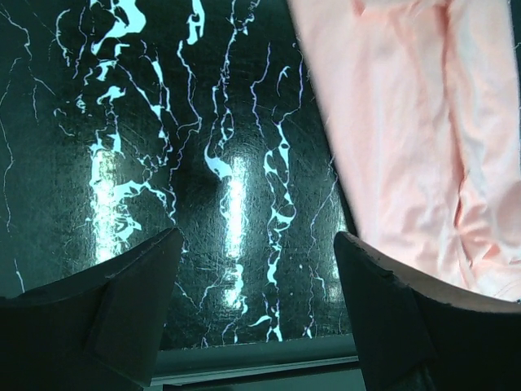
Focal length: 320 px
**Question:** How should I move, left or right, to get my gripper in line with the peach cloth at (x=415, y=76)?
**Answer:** Right.

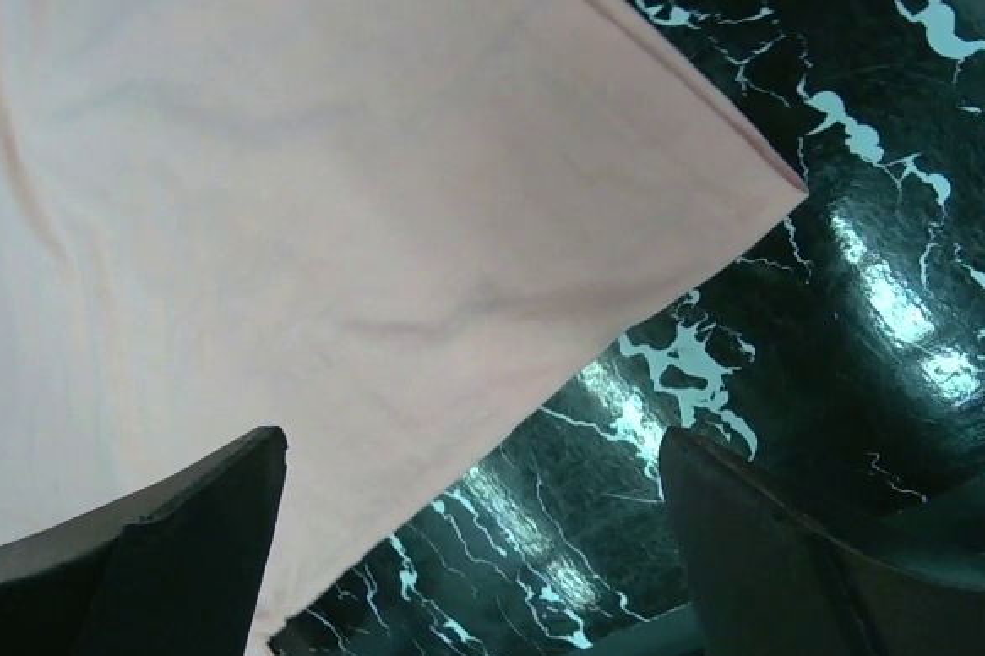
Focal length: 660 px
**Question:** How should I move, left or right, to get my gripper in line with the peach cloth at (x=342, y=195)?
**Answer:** Left.

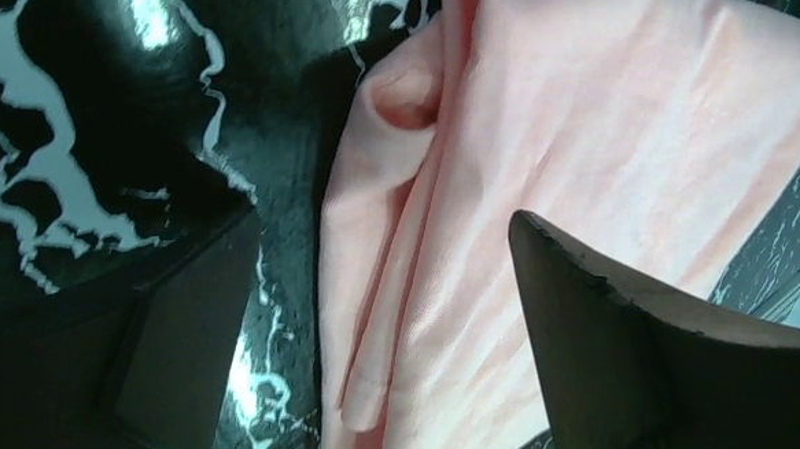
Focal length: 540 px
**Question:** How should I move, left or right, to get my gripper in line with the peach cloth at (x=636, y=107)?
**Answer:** Right.

